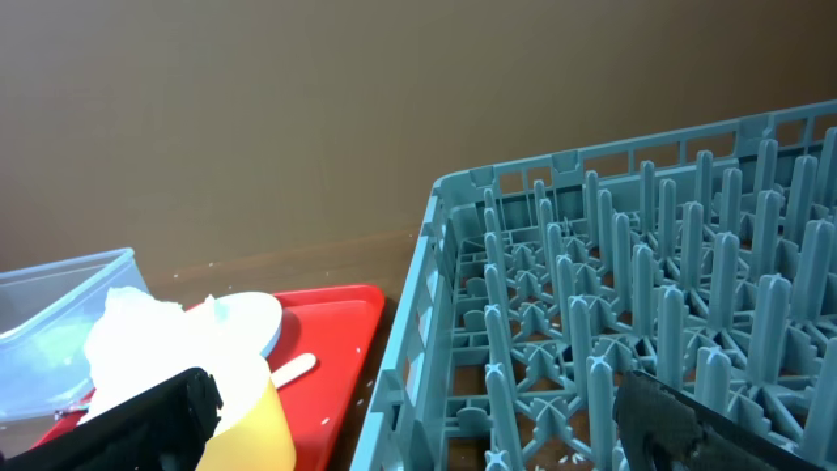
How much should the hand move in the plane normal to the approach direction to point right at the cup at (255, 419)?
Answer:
0.096 m left, 0.134 m down
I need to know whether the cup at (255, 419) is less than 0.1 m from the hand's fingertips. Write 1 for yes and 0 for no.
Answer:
0
